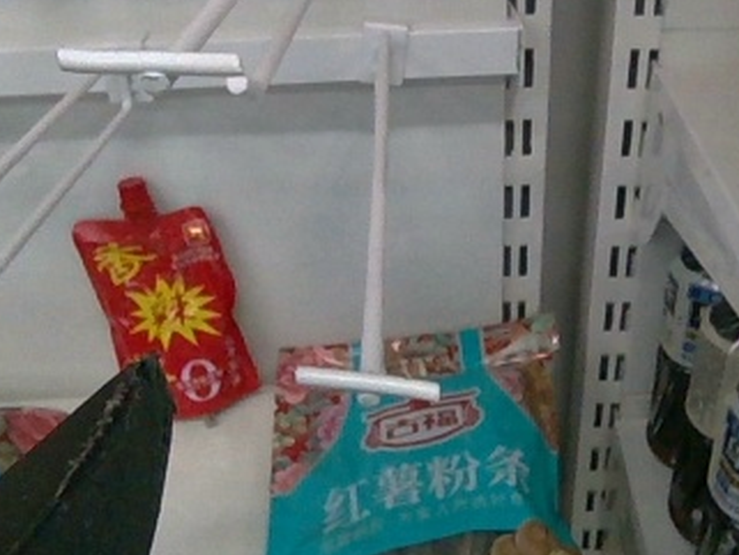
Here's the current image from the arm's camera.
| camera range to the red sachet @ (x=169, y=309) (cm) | 64 |
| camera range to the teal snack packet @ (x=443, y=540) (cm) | 52 |
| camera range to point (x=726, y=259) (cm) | 43 |
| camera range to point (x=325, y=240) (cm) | 63 |
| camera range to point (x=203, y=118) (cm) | 57 |
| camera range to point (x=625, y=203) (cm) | 62 |
